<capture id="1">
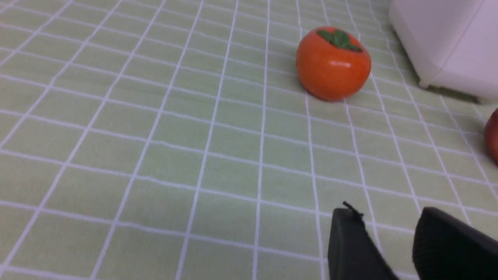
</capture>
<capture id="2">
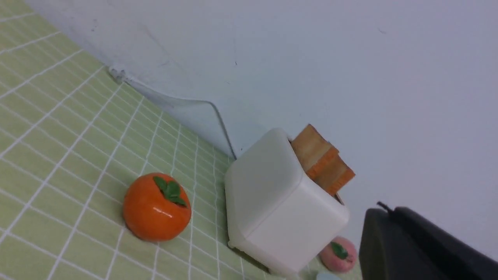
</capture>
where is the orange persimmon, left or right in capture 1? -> Right
